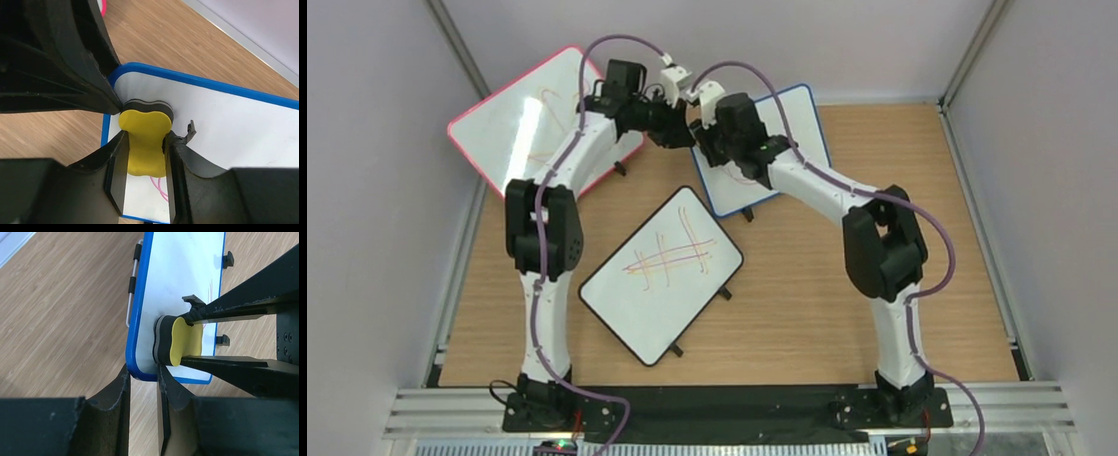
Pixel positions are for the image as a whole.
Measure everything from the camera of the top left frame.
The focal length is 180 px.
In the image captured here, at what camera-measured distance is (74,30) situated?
2.45 inches

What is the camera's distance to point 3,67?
7.6cm

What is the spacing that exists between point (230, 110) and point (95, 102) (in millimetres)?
99

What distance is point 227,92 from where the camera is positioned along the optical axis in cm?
13.0

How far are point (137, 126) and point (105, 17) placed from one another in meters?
0.250

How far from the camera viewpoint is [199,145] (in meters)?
0.160

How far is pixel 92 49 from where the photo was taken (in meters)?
0.109

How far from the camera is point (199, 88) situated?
0.422 feet

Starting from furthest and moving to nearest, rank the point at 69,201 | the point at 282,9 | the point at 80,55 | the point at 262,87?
1. the point at 262,87
2. the point at 282,9
3. the point at 80,55
4. the point at 69,201

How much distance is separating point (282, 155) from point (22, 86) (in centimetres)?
19.6

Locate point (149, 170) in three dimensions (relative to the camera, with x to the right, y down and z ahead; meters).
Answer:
(0.000, 0.049, 0.154)

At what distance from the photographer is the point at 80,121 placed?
27.4cm

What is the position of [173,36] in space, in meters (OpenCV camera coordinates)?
(0.039, -0.130, 0.312)

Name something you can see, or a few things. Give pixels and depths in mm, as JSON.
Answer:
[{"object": "yellow eraser", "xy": [142, 140], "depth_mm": 137}]

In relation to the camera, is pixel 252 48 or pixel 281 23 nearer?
pixel 281 23

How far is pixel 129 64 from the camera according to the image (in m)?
0.122

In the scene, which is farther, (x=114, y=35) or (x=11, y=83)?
(x=114, y=35)

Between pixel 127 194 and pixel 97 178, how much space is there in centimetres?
16.6
